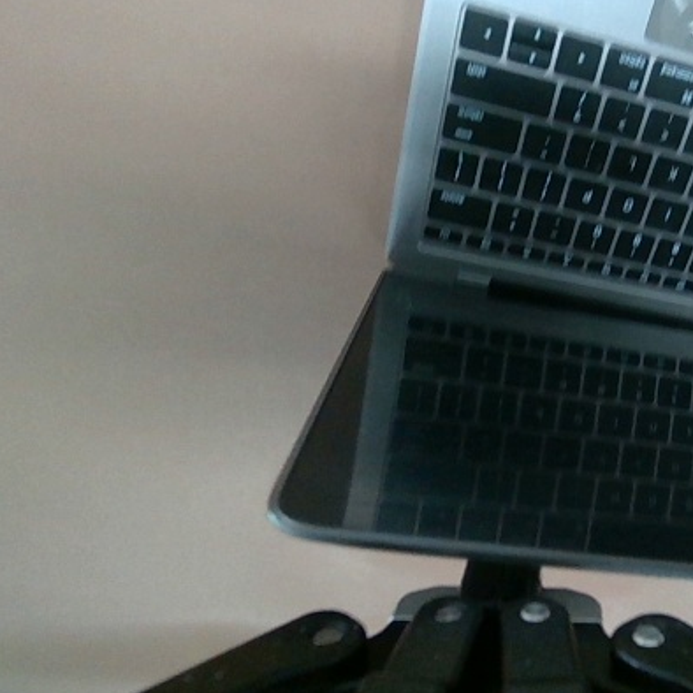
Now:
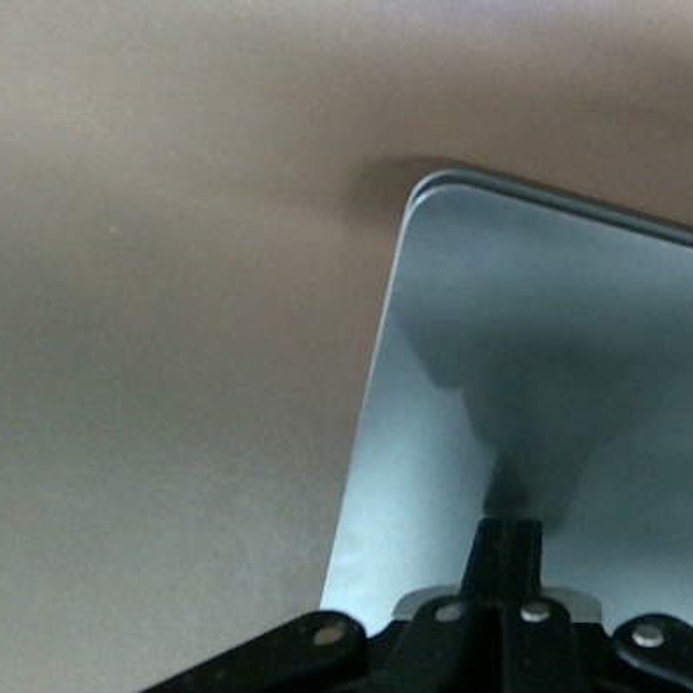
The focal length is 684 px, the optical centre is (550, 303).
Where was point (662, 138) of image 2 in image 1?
out of view
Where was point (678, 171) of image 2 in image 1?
out of view
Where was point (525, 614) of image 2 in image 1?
on the gripper
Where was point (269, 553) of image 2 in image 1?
[379, 36]
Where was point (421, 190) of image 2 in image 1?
out of view
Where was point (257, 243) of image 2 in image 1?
out of view
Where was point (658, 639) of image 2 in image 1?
on the gripper
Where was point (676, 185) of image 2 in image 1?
out of view
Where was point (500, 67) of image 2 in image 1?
out of view
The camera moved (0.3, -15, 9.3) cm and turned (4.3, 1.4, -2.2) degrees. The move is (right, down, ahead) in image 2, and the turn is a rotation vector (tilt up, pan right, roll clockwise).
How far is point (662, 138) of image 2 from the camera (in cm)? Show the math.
Same point in image 1: out of view, so can't triangulate
Depth ≈ 13.2 cm
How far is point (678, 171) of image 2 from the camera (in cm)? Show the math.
Same point in image 1: out of view, so can't triangulate
Depth ≈ 13.5 cm
